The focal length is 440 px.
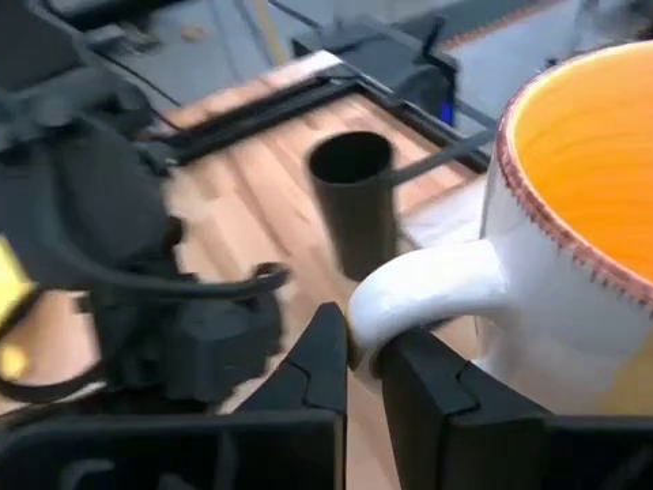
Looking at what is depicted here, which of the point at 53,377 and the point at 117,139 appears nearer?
the point at 117,139

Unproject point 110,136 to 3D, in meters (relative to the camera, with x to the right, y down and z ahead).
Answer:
(-0.090, -0.045, 0.185)

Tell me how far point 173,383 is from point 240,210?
354 millimetres

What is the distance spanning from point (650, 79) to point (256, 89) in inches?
28.41

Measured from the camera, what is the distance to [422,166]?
27.5 centimetres

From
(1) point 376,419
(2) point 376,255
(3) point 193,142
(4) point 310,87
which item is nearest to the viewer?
(1) point 376,419

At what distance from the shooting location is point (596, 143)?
0.119 metres

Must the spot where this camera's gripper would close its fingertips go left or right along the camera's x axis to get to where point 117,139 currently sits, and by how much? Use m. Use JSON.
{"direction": "left", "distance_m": 0.099}

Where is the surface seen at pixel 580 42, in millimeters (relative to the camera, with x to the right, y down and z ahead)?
(1359, -1082, 2334)

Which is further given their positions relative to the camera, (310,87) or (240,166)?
(310,87)

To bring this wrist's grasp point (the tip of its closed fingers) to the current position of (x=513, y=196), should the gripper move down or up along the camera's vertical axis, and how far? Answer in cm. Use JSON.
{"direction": "up", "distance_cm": 2.8}

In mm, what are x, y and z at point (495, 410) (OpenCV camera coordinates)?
(23, 23, 60)

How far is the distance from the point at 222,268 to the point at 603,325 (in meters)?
0.453

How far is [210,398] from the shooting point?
0.217m

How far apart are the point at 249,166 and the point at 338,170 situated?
254 mm

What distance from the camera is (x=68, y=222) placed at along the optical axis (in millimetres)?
178

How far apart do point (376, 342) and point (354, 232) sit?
11.93 inches

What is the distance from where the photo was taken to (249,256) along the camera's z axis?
0.500 meters

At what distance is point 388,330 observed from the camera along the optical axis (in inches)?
3.49

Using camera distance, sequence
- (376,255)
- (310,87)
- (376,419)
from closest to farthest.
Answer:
(376,419), (376,255), (310,87)

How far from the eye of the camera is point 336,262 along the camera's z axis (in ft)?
1.497

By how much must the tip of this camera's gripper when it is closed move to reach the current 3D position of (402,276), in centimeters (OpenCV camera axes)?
(0.4, -1.3, -2.0)

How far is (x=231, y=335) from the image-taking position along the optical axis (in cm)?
21.9

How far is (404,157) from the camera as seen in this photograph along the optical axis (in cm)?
58.4

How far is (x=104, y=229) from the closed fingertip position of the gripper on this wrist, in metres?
0.128

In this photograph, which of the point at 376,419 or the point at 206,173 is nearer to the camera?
the point at 376,419

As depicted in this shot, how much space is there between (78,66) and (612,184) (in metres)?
0.231
